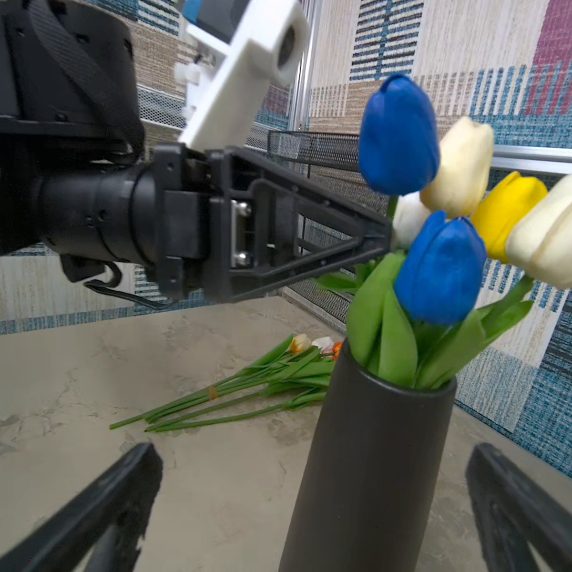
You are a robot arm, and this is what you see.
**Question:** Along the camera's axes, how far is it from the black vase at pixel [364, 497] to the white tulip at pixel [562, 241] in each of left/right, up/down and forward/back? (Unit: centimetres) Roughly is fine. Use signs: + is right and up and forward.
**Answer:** +7, +13, -6

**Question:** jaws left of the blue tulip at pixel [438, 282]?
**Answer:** yes

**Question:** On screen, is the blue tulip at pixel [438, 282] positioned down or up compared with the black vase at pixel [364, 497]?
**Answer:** up

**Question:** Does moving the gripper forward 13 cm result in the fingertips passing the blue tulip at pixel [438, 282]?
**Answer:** yes

